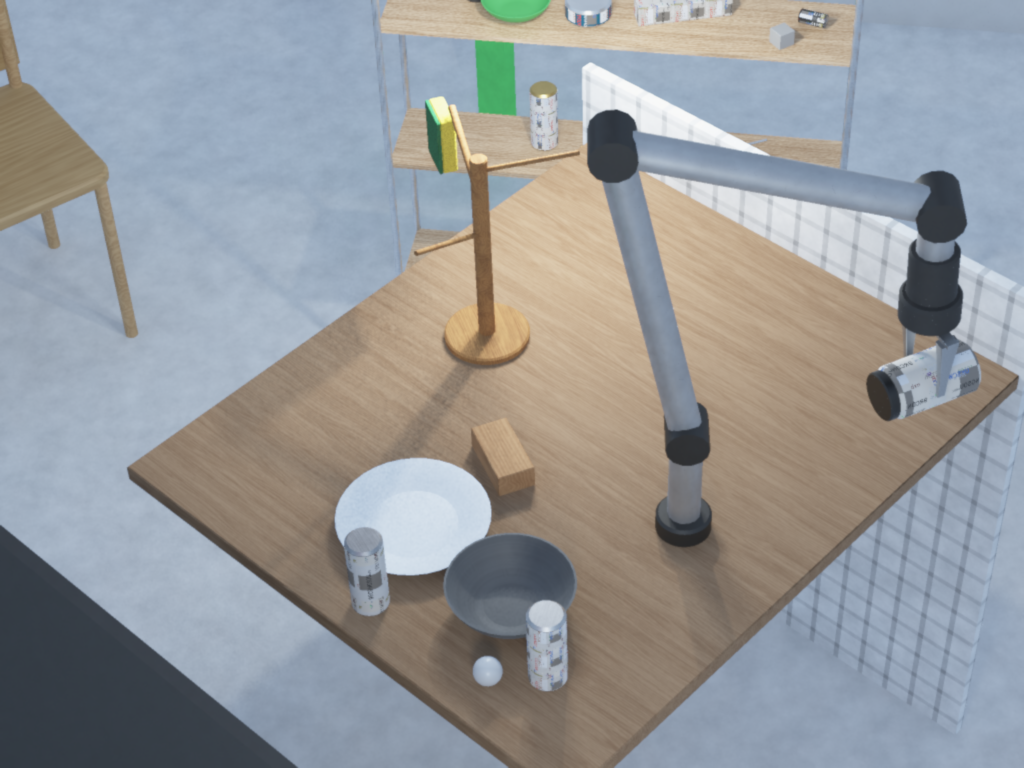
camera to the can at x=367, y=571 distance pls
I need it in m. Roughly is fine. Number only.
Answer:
2.9
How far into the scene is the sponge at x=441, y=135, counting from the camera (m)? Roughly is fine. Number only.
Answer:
3.2
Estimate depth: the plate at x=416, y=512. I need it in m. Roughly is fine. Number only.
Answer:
3.1
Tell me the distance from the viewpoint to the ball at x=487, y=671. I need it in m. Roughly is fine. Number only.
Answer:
2.8
